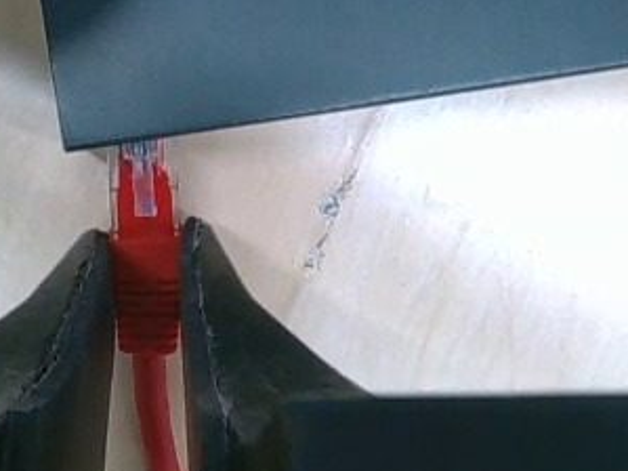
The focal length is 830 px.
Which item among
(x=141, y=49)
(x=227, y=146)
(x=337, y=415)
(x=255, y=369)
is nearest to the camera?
(x=337, y=415)

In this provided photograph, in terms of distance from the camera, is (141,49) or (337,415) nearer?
(337,415)

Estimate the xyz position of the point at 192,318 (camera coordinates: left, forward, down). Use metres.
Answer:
(0.015, 0.102, 0.010)

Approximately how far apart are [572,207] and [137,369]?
8.8 centimetres

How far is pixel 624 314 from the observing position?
173 mm

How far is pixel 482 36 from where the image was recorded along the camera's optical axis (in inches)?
5.28

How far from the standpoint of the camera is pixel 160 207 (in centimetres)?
13.9

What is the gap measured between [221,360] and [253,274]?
72 millimetres

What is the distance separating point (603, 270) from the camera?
17.1 cm

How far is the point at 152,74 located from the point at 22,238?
0.154 ft

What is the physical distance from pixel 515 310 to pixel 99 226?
0.081 metres

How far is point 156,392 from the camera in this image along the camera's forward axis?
14.8 cm

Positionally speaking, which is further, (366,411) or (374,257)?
(374,257)

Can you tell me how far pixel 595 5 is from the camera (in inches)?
5.37

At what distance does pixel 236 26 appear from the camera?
0.418 ft

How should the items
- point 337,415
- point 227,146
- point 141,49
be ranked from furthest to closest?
point 227,146 → point 141,49 → point 337,415

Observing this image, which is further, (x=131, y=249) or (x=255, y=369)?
(x=131, y=249)

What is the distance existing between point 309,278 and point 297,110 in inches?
1.62

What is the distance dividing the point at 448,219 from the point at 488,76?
0.037 m

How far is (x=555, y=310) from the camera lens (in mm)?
171

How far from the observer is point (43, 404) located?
72mm

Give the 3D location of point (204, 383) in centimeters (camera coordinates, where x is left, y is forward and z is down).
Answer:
(1.1, 8.3, 1.4)

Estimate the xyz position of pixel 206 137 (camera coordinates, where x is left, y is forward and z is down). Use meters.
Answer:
(0.020, 0.155, -0.018)
